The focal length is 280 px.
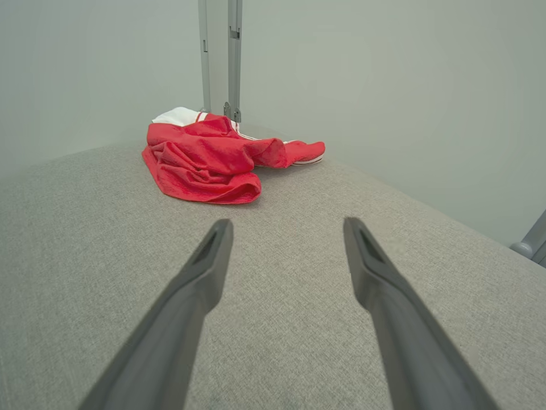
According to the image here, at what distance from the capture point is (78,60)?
0.572m

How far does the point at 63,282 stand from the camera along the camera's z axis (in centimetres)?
22.7

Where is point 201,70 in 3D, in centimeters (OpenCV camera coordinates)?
(-20.4, -38.2, 79.5)

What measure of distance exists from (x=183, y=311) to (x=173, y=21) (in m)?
0.810

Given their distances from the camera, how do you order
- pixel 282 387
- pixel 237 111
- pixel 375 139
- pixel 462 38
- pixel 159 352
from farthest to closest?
pixel 237 111 → pixel 375 139 → pixel 462 38 → pixel 282 387 → pixel 159 352

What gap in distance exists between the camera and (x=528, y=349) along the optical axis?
199 mm

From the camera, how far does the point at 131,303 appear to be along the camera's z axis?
0.695 ft

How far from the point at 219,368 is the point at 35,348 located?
0.123 meters

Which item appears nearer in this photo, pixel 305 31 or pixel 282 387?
pixel 282 387

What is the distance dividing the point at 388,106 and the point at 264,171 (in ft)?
1.236

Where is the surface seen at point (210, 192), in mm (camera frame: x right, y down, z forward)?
(-70, -14, 320)

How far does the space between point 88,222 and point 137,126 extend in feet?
1.685

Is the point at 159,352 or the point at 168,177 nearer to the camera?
the point at 159,352

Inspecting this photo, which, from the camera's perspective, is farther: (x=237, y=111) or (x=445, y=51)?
(x=237, y=111)

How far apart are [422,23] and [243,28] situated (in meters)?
0.509

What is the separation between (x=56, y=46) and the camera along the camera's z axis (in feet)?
1.747

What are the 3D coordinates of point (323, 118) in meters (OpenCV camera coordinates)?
(0.133, -0.228, 0.733)

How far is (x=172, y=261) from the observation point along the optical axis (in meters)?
0.251

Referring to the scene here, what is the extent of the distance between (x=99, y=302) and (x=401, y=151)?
620mm

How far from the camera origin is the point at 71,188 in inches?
13.39

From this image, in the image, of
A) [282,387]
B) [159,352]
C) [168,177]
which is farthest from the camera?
[168,177]

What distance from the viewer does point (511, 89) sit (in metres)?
0.448

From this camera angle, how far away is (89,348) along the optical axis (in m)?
0.183
